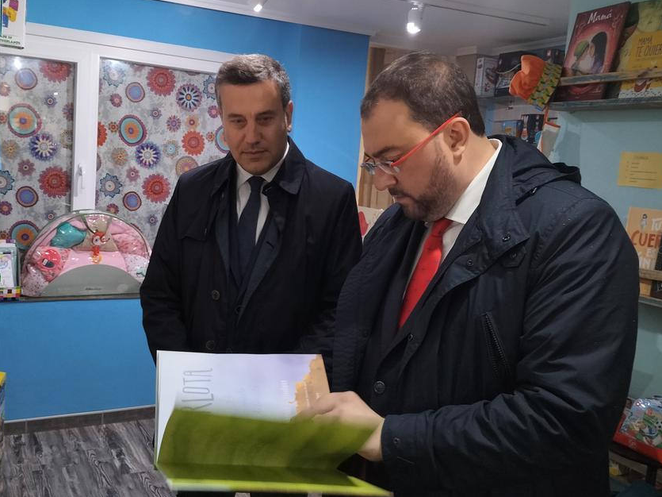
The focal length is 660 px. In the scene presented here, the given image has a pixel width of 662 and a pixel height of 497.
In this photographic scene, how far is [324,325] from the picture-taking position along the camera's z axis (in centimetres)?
203

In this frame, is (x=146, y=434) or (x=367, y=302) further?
(x=146, y=434)

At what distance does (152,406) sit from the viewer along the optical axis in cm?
446

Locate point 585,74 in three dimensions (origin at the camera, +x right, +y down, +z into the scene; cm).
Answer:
(119, -82, 319)

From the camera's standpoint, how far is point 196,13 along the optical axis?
16.9 feet

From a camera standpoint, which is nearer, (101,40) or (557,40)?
(101,40)

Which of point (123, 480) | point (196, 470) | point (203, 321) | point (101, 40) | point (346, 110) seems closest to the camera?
point (196, 470)

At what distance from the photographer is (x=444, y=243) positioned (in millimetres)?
1404

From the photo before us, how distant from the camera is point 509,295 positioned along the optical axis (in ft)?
3.96

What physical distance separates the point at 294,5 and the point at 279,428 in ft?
15.0

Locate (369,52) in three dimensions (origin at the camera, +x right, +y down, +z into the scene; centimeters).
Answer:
(37, -187, 639)

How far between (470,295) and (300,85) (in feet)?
15.0

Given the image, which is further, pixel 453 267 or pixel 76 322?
pixel 76 322

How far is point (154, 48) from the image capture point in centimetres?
507

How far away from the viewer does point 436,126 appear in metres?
1.35

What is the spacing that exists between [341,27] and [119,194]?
2333mm

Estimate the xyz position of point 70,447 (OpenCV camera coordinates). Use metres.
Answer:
(-1.55, 1.19, 3.88)

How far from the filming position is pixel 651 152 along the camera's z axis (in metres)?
3.04

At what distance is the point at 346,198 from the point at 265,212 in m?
0.25

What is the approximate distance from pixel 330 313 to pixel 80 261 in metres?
2.50

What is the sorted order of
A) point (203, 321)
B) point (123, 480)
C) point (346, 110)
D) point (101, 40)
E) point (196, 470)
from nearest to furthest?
point (196, 470), point (203, 321), point (123, 480), point (101, 40), point (346, 110)

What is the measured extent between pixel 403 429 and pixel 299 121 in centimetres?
465

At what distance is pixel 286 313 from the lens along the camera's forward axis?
1979 mm
